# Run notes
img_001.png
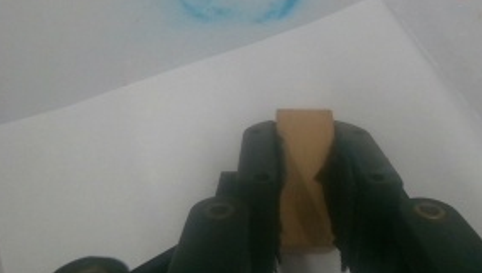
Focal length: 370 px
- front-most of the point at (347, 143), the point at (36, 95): point at (347, 143)
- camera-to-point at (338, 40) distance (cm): 13.0
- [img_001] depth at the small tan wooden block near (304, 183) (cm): 8.8
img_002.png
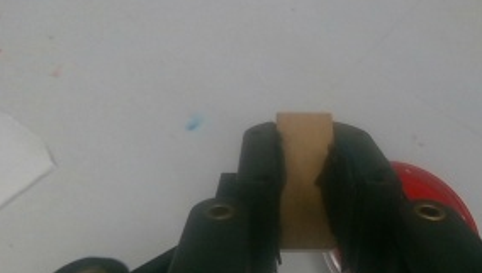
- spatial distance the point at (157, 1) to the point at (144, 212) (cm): 16.8
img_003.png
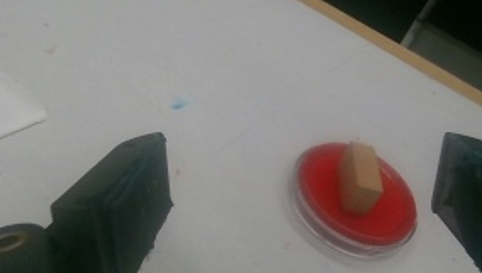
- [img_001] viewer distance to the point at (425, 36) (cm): 12.8
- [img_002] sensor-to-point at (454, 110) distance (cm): 23.6
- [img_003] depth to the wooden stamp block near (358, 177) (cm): 19.0
